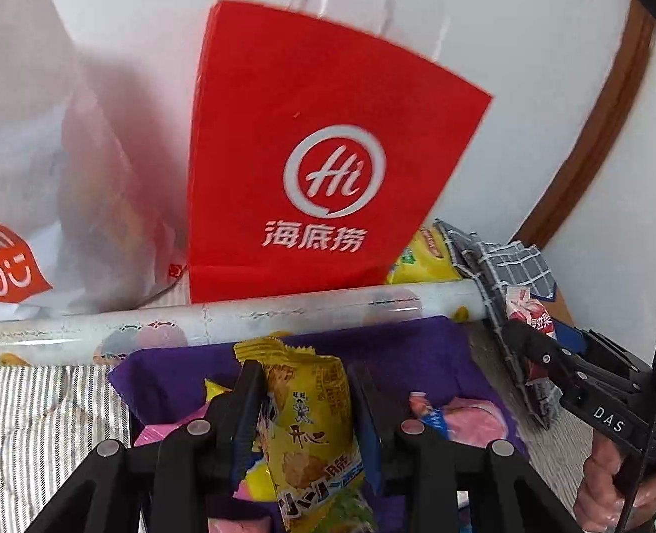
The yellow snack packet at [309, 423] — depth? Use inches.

Relative to the camera, the yellow snack packet at [309, 423] sits at a depth of 3.5 inches.

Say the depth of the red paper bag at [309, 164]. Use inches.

From the look of it, the red paper bag at [309, 164] is 8.9 inches from the camera.

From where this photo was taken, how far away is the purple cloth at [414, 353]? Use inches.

Along the camera's viewing axis, the purple cloth at [414, 353] is 12.5 inches out.

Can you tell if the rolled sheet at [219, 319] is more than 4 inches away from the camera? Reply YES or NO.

YES

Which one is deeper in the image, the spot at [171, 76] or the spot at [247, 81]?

Comparing the spot at [171, 76] and the spot at [247, 81], the more distant object is the spot at [171, 76].

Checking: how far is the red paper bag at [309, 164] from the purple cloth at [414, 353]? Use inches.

A string stretched from the red paper bag at [309, 164] to the purple cloth at [414, 353] would measure 8.8 inches.

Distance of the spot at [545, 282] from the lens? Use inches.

The spot at [545, 282] lies at roughly 18.9 inches from the camera.

